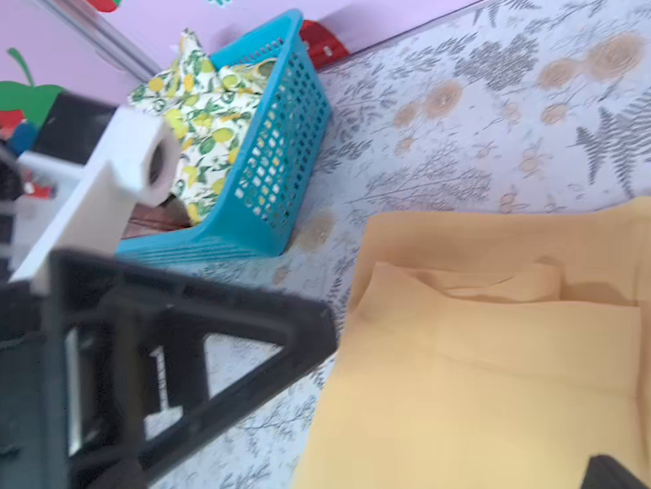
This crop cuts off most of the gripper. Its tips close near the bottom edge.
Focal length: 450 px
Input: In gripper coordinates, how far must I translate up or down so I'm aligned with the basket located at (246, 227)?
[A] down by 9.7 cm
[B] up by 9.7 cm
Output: A
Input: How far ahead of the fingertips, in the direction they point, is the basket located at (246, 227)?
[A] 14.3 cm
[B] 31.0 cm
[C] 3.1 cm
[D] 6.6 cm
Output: B
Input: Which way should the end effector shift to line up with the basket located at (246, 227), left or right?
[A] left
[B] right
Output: A
